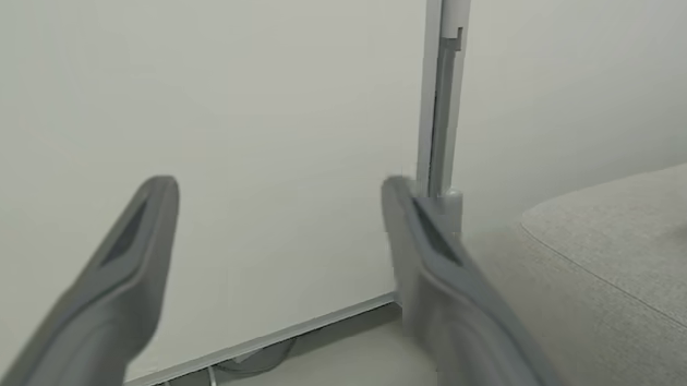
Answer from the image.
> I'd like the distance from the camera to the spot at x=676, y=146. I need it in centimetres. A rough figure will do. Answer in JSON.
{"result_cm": 118}
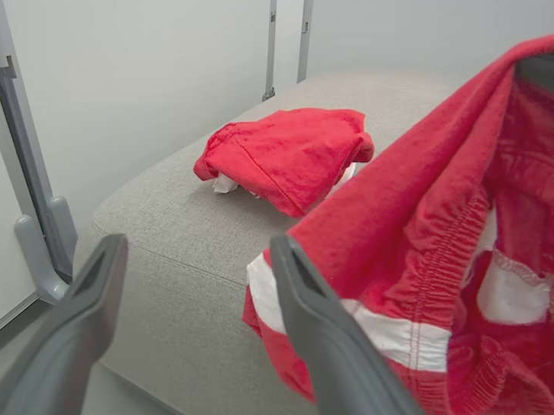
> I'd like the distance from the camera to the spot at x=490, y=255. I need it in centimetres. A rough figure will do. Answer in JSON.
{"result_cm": 20}
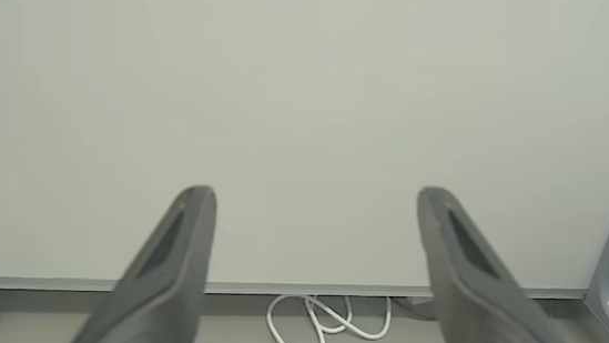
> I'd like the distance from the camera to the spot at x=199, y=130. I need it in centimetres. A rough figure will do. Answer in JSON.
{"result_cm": 70}
